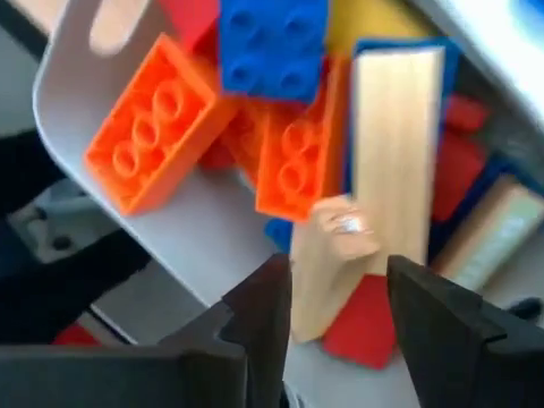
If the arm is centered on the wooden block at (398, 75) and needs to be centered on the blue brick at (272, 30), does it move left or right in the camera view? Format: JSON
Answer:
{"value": "left"}
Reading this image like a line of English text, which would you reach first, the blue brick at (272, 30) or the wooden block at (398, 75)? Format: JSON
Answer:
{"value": "the blue brick"}
